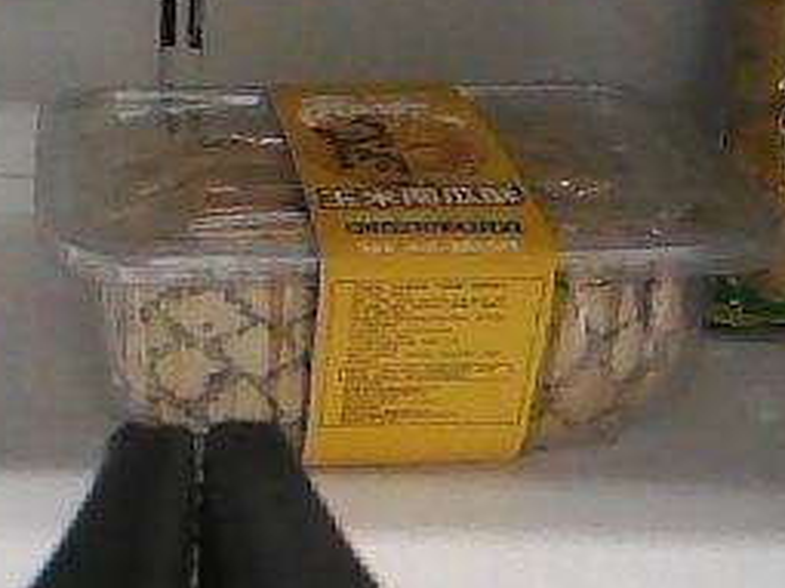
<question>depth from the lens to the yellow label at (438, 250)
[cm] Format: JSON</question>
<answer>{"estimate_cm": 46.0}</answer>
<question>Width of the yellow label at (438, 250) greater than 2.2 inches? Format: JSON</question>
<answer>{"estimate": true}</answer>
